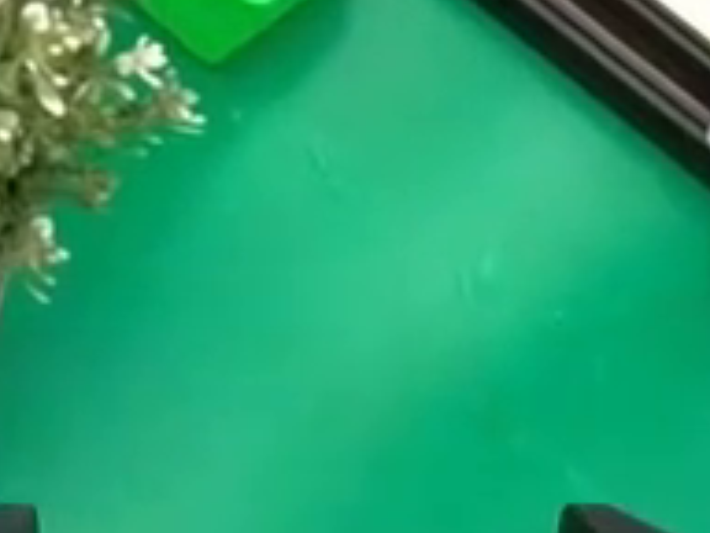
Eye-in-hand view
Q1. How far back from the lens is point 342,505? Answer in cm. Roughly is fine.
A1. 43 centimeters

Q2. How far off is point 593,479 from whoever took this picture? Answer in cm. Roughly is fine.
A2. 49 centimeters

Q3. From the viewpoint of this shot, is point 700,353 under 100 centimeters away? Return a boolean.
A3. true

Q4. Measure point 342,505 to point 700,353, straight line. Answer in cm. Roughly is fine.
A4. 20 centimeters

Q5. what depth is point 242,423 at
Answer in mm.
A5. 434 millimeters

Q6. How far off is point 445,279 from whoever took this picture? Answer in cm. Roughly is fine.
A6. 51 centimeters

